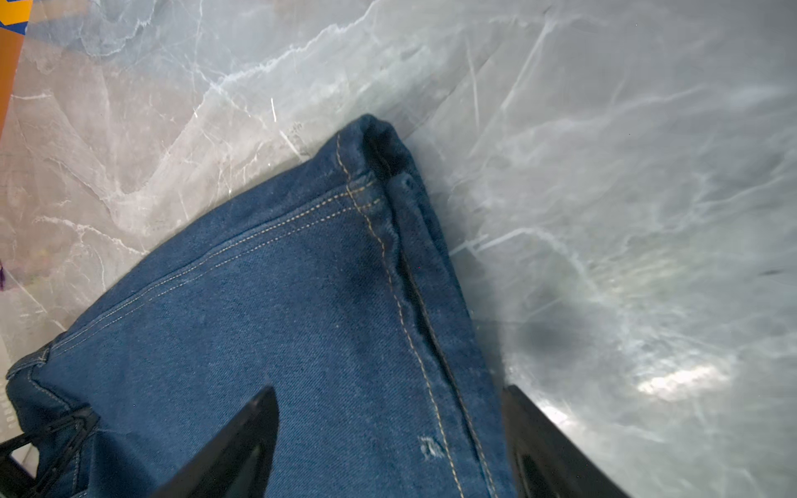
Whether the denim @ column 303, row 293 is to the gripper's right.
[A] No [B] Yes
[A] No
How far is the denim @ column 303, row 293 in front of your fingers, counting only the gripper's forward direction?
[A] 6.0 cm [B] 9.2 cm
[A] 6.0 cm
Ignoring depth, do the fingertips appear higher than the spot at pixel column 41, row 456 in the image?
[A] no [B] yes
[B] yes
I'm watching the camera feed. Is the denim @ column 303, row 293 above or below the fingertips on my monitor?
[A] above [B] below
[A] above
